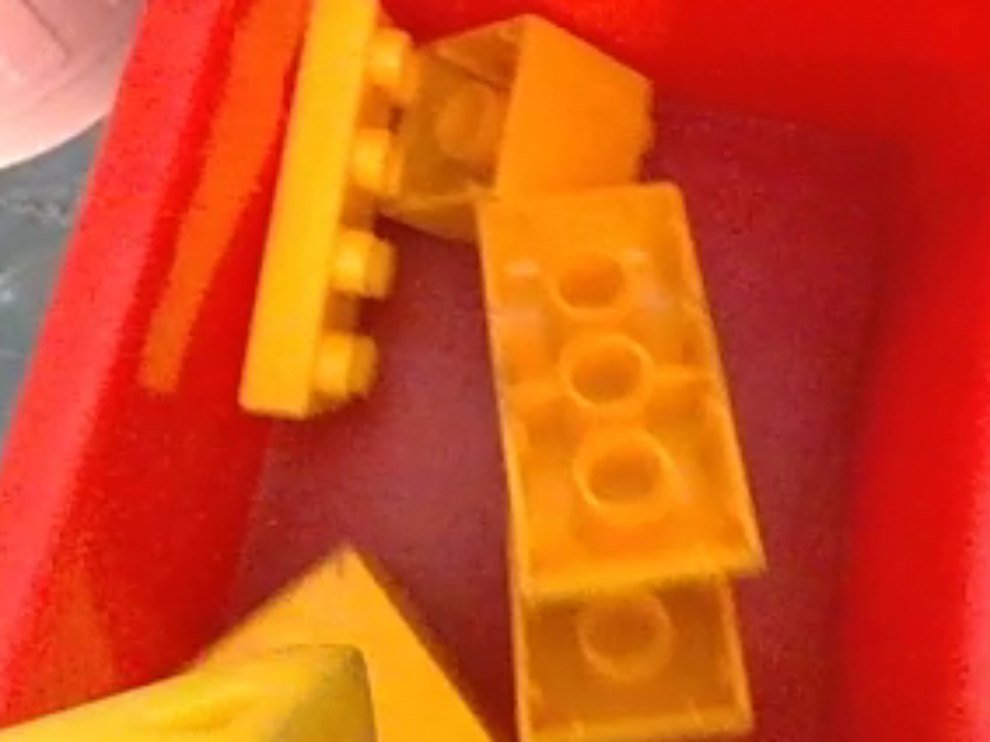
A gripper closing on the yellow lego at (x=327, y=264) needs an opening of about 0.015 metres.
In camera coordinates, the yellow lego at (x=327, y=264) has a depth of 0.203 metres.
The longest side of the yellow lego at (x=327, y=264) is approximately 0.063 metres.
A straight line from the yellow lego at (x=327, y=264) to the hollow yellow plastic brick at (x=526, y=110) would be 0.039 metres long.
